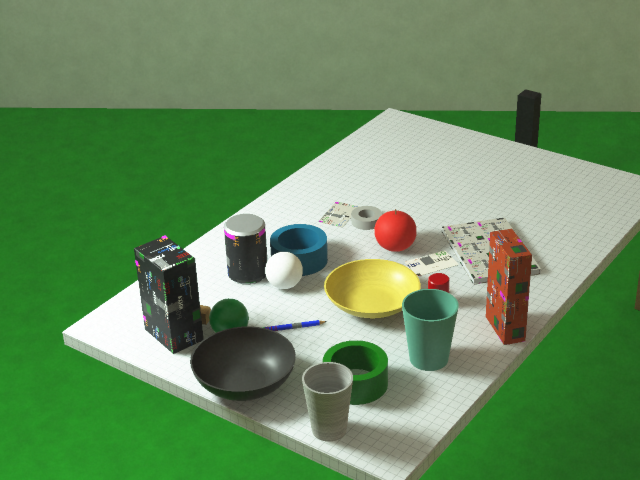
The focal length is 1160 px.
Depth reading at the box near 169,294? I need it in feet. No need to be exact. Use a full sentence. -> Looking through the camera, the box near 169,294 is about 6 feet away.
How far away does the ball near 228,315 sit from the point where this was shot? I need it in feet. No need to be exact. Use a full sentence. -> Looking through the camera, the ball near 228,315 is about 6 feet away.
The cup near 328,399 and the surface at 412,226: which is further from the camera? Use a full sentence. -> Between the surface at 412,226 and the cup near 328,399, the one that lies farther from the camera is the surface at 412,226.
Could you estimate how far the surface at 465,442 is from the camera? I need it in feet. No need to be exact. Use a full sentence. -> The z-distance from the camera to the surface at 465,442 is 10 feet.
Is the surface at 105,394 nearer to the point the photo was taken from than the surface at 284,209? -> nope
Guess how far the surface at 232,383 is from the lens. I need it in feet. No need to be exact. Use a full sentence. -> From the lens, the surface at 232,383 is about 6 feet away.
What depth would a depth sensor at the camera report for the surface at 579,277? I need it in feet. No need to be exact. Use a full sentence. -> Measured from the camera, the surface at 579,277 is 7 feet away.
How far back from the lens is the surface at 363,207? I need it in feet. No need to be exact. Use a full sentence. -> From where the picture was taken, the surface at 363,207 is about 8 feet away.
